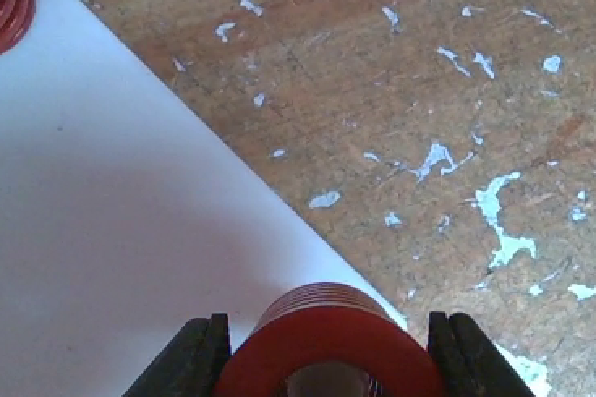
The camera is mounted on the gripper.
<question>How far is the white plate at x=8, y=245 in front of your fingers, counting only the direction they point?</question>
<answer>About 2.2 inches</answer>
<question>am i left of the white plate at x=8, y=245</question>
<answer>No</answer>
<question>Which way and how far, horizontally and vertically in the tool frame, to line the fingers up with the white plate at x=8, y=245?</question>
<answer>Left 3.2 inches, down 0.9 inches</answer>
